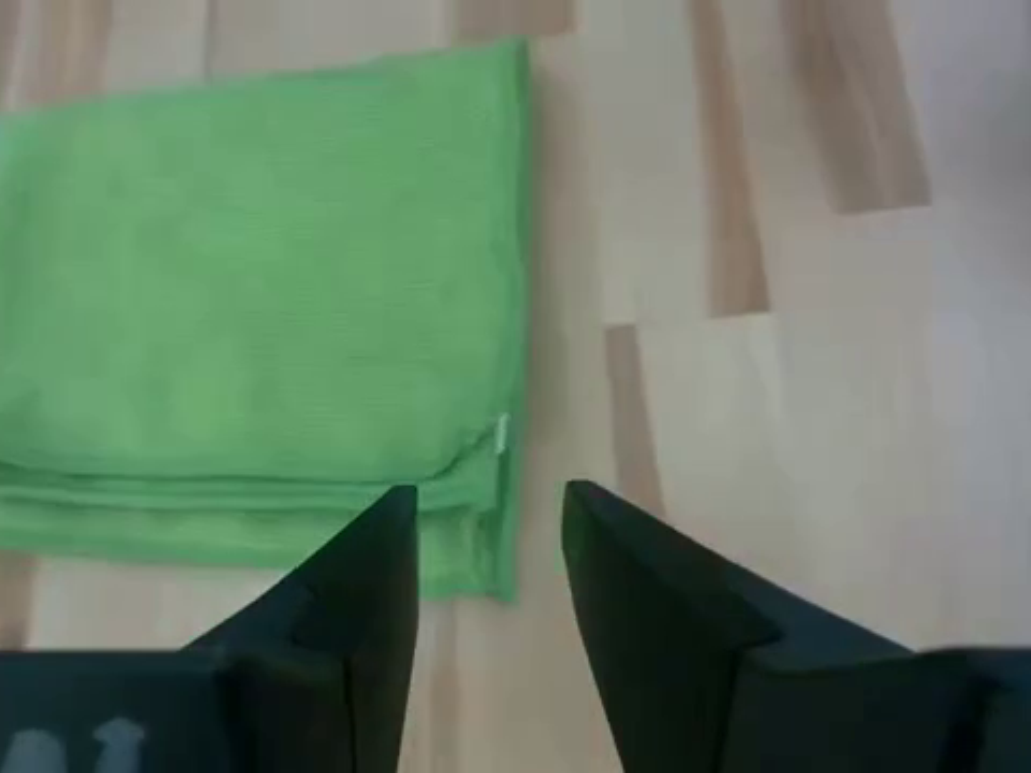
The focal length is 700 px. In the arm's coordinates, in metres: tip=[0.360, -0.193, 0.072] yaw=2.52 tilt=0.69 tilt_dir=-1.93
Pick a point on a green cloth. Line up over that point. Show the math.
Green cloth: pixel (218, 353)
Spot straight below the gripper: (526, 557)
Offset right in the picture ≈ -0.094 m
Offset up in the picture ≈ 0.066 m
Picture right, in the arm's axes = (cos(yaw), sin(yaw)) = (cos(2.52), sin(2.52)) = (-0.813, 0.582)
Picture up, in the arm's axes = (-sin(yaw), cos(yaw)) = (-0.582, -0.813)
Move = offset right · picture right + offset up · picture up = -0.094 · (-0.813, 0.582) + 0.066 · (-0.582, -0.813) = (0.038, -0.108) m
New position = tip + move = (0.360, -0.193) + (0.038, -0.108) = (0.398, -0.301) m
Distance to move = √(0.038² + (-0.108)²) = 0.114 m
Lined up already (within 0.02 m)? 0.114 ≥ 0.02, so no
